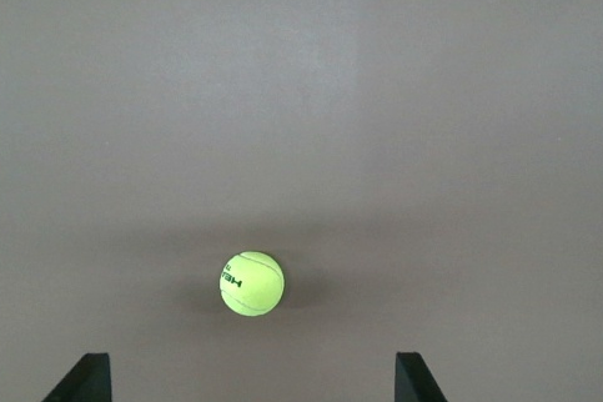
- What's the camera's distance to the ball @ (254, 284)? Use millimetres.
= 473
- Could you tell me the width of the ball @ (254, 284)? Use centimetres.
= 6.5
